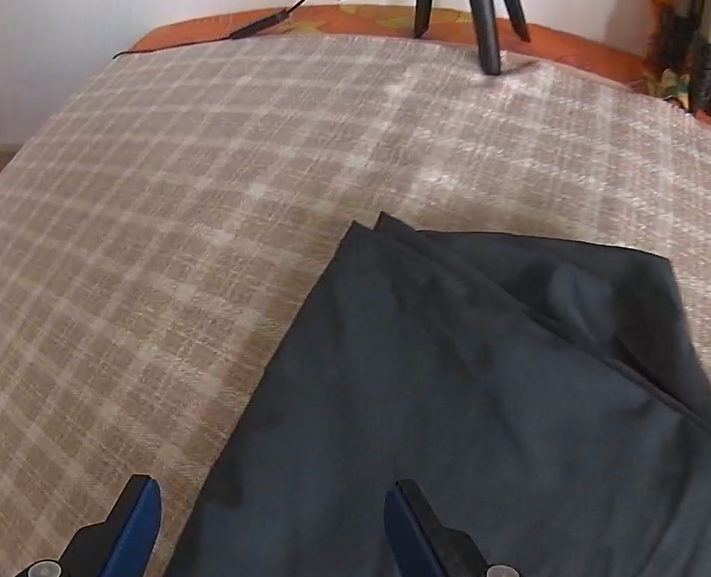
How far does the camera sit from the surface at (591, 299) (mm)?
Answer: 181
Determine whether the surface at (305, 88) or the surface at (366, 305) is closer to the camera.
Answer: surface at (366, 305)
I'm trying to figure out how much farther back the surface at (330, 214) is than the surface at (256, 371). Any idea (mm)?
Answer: 45
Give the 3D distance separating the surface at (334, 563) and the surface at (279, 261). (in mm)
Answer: 155
